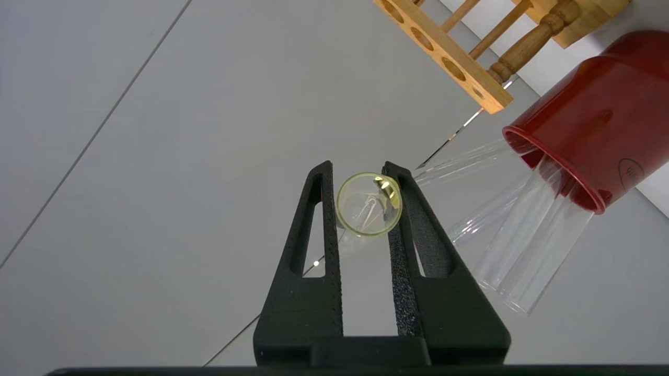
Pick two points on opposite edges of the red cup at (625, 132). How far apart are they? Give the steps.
True size ≈ 7.6 cm
Endpoints: (573, 69), (655, 169)
Size in pixels = √((655 − 573)² + (169 − 69)²) = 129 px
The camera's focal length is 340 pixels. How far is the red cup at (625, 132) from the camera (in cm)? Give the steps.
Distance = focal length × true size / size in pixels = 340 × 7.6 / 129 = 20.0 cm
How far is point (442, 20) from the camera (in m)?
0.418
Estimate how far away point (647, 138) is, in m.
0.188
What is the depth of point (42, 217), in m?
0.571
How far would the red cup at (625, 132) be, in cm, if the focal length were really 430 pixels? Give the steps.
Distance = focal length × true size / size in pixels = 430 × 7.6 / 129 = 25.3 cm
